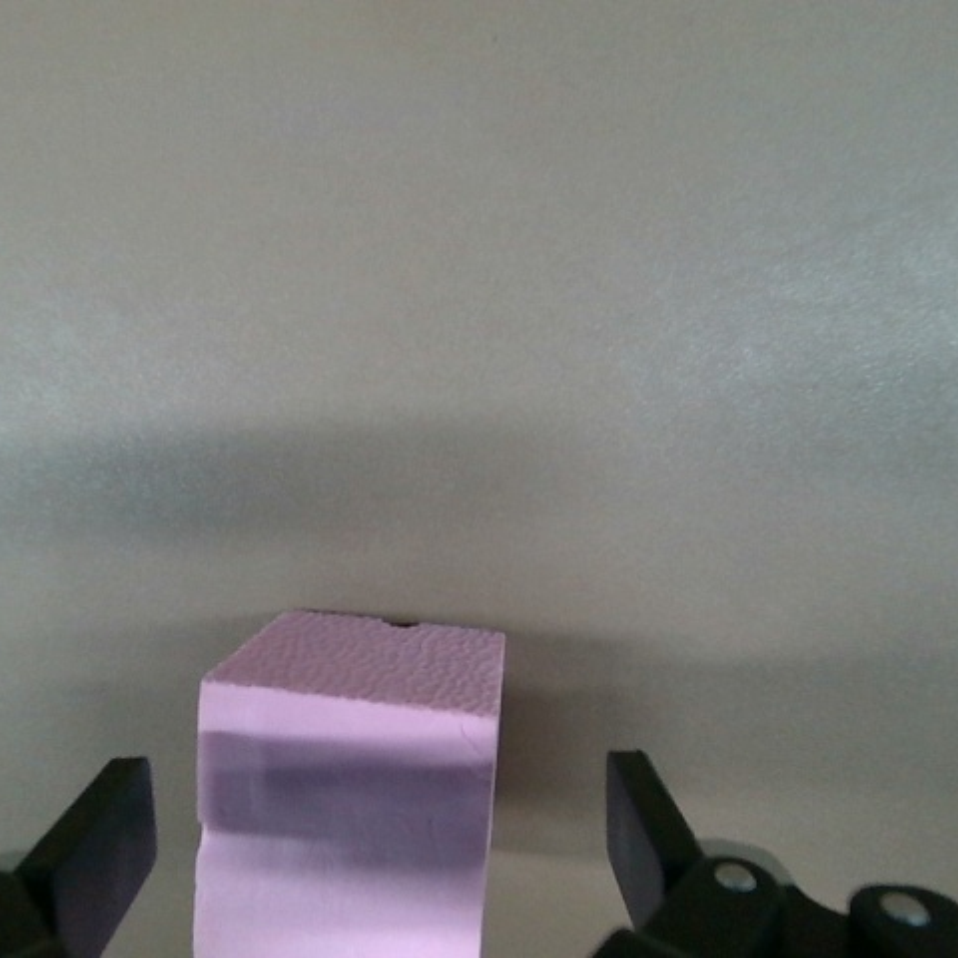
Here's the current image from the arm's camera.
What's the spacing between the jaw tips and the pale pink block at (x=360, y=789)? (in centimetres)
around 1.8 cm

